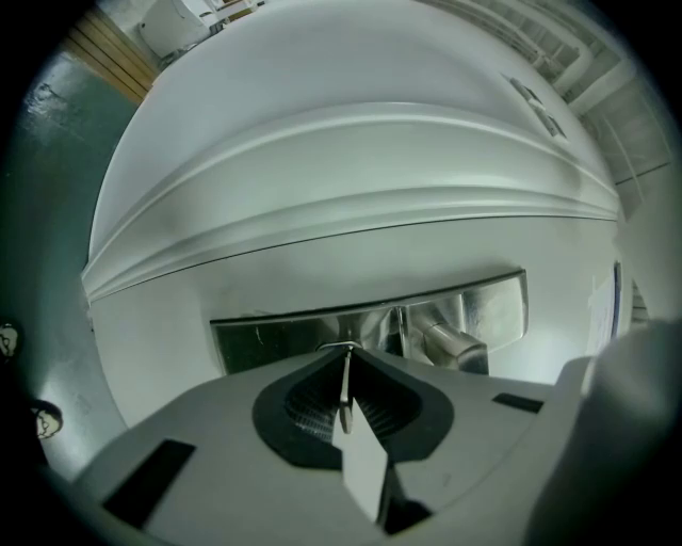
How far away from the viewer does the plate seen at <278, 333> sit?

11.7 centimetres

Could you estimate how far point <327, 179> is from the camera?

11.8 centimetres

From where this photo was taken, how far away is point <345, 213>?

12.4 centimetres

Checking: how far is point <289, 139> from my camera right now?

10.9 centimetres

